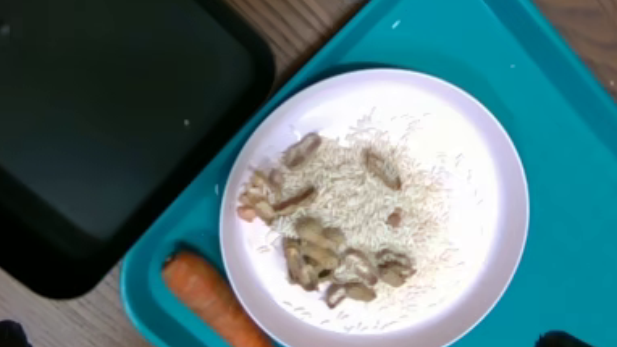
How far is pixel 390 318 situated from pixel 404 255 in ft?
0.15

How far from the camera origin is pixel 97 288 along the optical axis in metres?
0.32

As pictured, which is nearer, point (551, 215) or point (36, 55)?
point (36, 55)

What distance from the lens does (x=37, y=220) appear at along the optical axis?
307 mm

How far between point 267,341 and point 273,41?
185mm

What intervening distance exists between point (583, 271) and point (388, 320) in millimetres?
138

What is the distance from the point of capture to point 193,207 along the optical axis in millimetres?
315

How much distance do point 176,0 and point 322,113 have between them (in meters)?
0.10

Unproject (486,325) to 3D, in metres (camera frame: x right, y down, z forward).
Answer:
(0.120, 0.103, 0.362)

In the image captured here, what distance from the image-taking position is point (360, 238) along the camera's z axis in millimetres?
316

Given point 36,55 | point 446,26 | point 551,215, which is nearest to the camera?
point 36,55

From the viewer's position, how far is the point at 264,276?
1.073 ft

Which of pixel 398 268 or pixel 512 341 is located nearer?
pixel 398 268

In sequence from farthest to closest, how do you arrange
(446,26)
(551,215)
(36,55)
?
1. (551,215)
2. (446,26)
3. (36,55)

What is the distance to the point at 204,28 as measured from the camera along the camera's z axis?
11.61 inches

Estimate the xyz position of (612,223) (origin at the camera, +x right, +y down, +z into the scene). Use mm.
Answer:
(201, 33, 356)

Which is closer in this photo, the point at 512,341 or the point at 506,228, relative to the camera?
the point at 506,228

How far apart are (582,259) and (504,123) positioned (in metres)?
0.11

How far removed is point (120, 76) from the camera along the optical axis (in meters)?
0.29

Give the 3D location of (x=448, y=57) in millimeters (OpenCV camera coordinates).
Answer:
(83, -70, 317)

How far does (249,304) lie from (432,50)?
0.19 meters

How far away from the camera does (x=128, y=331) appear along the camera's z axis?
1.087 feet

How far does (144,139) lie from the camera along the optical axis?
11.98 inches
